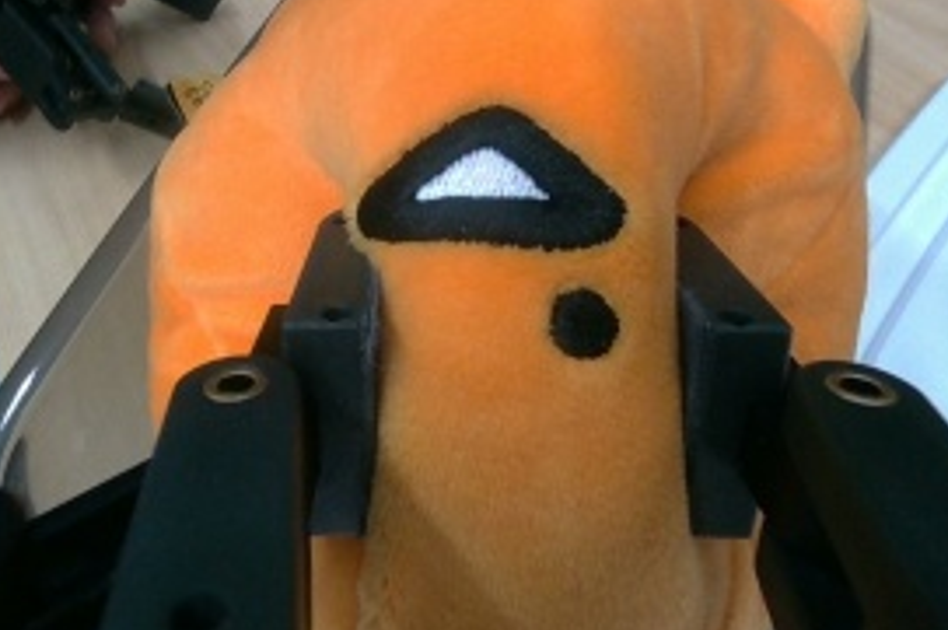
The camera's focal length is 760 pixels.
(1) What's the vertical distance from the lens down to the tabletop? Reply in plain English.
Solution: The camera is 273 millimeters above the tabletop.
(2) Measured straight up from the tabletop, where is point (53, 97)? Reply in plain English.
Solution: Measured up from the tabletop, point (53, 97) is at 56 millimeters.
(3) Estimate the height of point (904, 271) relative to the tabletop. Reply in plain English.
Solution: Point (904, 271) is 0 millimeters above the tabletop.
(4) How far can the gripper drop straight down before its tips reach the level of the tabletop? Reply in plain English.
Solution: To bring its tips level with the tabletop, the hand must descend 177 millimeters.
